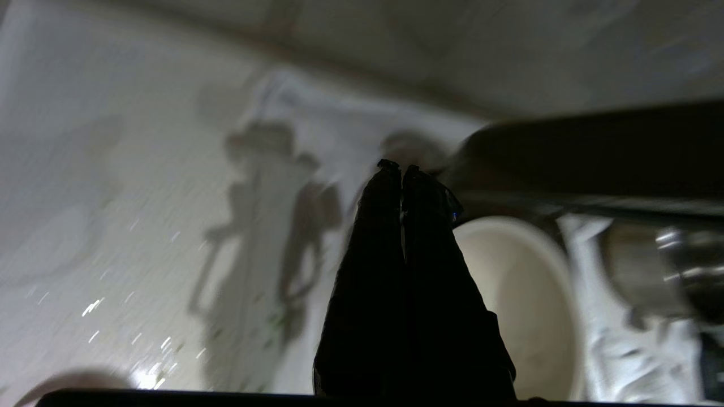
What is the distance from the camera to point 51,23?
0.369 meters

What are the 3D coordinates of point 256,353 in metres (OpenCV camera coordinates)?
(-0.137, 0.179, 0.450)

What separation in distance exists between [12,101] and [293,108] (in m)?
0.321

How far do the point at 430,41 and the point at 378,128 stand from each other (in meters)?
0.145

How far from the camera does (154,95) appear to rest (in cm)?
46.2

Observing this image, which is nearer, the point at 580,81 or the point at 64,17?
the point at 64,17

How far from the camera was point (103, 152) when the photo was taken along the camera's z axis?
43.8 cm

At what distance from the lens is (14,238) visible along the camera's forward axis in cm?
38.4

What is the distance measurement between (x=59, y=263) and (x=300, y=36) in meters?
0.367

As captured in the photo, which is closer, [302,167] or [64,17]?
[64,17]

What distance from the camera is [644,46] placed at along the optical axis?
0.444 metres

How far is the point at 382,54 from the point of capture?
43.5 cm

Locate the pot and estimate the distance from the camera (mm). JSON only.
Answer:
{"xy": [526, 294], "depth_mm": 432}

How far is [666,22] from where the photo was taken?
408 millimetres

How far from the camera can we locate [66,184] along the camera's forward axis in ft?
1.362

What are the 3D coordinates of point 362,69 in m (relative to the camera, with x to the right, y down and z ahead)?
(-0.005, -0.178, 0.460)

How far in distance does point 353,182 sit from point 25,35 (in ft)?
1.327
